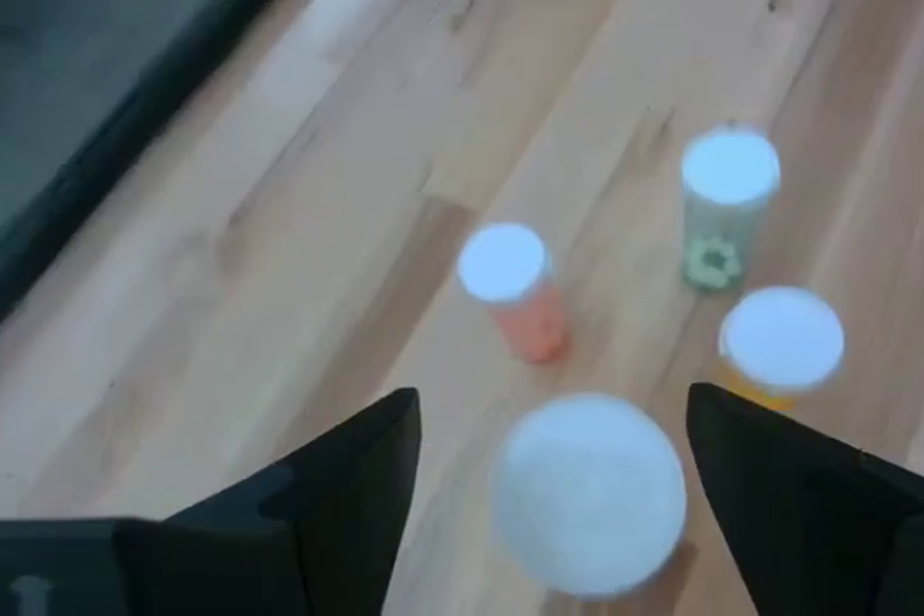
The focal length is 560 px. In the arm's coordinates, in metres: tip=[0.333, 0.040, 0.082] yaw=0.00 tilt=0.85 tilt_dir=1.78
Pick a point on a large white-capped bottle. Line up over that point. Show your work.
Large white-capped bottle: at (589, 497)
Where the gripper would land: (567, 443)
Error right in the image ≈ 0.004 m
Error up in the image ≈ -0.012 m
Image right, in the arm's axes = (cos(yaw), sin(yaw)) = (cos(0.00), sin(0.00)) = (1.000, 0.000)
Image up, in the arm's axes = (-sin(yaw), cos(yaw)) = (0.000, 1.000)
Move = error right × image right + error up × image up = 0.004 × (1.000, 0.000) + (-0.012) × (0.000, 1.000) = (0.004, -0.012) m
Goal = tip + move = (0.333, 0.040) + (0.004, -0.012) = (0.337, 0.028) m
Length of the move = √(0.004² + (-0.012)²) = 0.013 m
Lined up already (within 0.02 m)? 0.013 < 0.02, so yes
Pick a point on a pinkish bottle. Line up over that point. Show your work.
Pinkish bottle: at (509, 281)
Where the gripper would land: (567, 443)
Error right in the image ≈ -0.014 m
Error up in the image ≈ 0.049 m
Image right, in the arm's axes = (cos(yaw), sin(yaw)) = (cos(0.00), sin(0.00)) = (1.000, 0.000)
Image up, in the arm's axes = (-sin(yaw), cos(yaw)) = (0.000, 1.000)
Move = error right × image right + error up × image up = -0.014 × (1.000, 0.000) + 0.049 × (0.000, 1.000) = (-0.014, 0.049) m
Goal = tip + move = (0.333, 0.040) + (-0.014, 0.049) = (0.319, 0.089) m
Length of the move = √((-0.014)² + 0.049²) = 0.051 m
Lined up already (within 0.02 m)? 0.051 ≥ 0.02, so no
